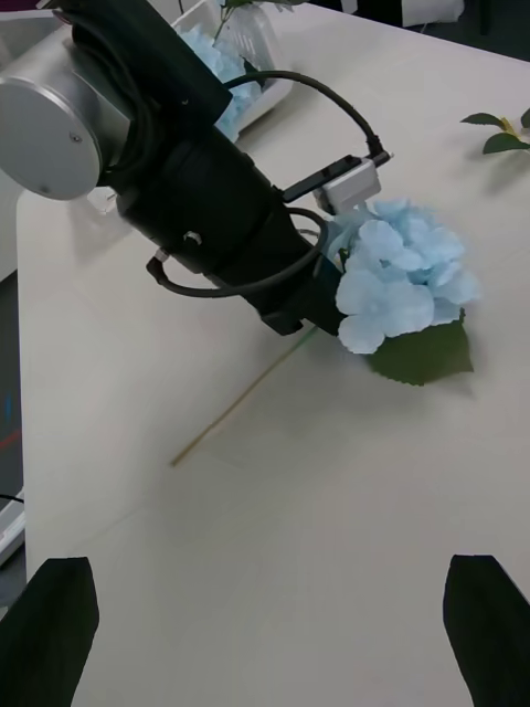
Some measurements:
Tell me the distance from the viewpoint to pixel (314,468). 34.2 centimetres.
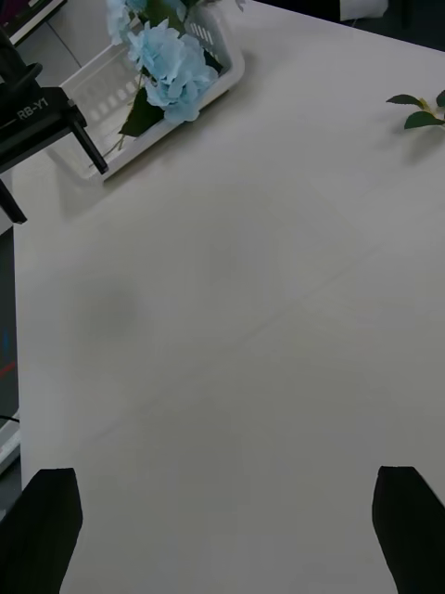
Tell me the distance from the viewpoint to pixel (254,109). 59.4 centimetres.
